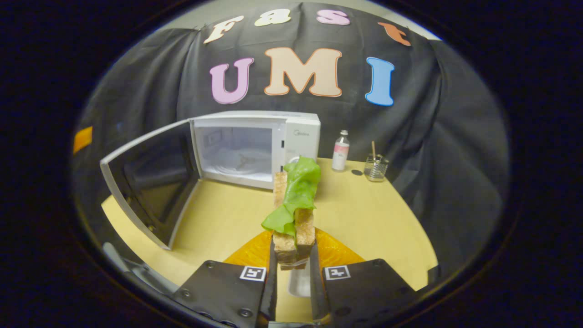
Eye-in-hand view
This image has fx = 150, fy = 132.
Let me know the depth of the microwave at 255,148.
59.9 centimetres
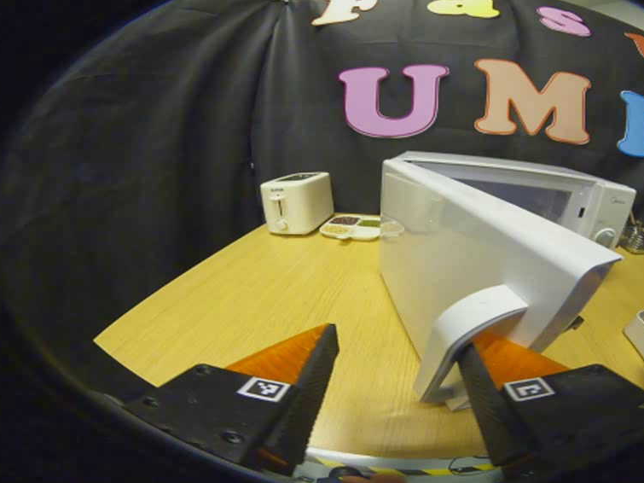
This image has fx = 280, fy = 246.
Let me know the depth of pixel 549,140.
47.9 centimetres
